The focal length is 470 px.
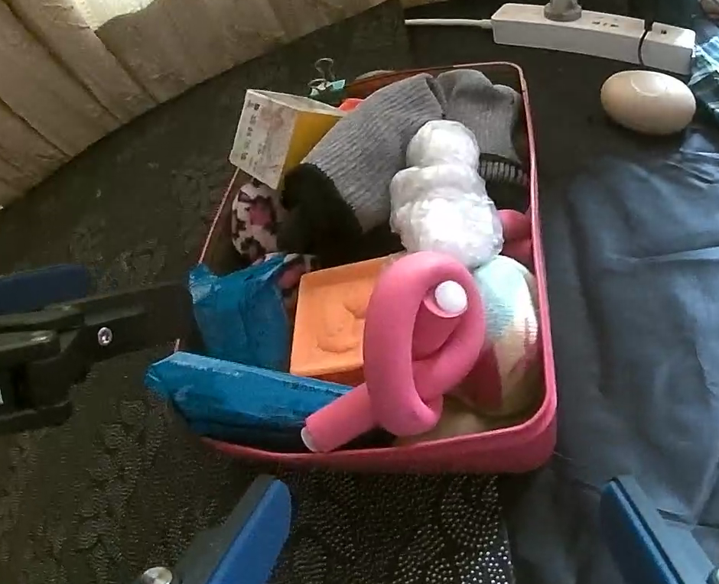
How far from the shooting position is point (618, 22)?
0.318m

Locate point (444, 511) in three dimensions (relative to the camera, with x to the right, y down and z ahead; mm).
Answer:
(36, 96, 188)

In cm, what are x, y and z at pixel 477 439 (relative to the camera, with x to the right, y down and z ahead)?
(3.9, 4.9, 14.8)

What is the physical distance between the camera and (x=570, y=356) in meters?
0.209

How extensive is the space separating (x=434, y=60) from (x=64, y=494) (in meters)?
0.479

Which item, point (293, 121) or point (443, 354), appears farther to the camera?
point (293, 121)

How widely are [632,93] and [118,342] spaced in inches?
12.63

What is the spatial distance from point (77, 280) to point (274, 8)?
0.441 meters

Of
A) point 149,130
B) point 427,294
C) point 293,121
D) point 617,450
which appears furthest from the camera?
point 149,130

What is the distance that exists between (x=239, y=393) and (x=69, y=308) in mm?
82

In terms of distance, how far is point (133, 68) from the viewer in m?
0.536

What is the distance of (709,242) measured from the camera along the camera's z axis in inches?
8.30

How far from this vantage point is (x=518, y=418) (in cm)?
16.8

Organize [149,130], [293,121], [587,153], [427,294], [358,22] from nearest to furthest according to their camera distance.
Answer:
[427,294] < [293,121] < [587,153] < [358,22] < [149,130]

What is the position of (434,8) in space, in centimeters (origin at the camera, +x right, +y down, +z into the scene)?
(7.0, -33.5, 47.3)

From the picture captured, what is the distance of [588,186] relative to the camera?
0.857 feet

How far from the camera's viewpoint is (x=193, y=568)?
0.076m

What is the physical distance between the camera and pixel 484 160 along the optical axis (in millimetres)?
228

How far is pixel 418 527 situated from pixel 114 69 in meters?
0.642

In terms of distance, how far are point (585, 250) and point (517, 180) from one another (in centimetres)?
5.7

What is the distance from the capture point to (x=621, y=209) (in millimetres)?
243

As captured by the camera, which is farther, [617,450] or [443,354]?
[617,450]

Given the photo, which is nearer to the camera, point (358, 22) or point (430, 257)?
point (430, 257)
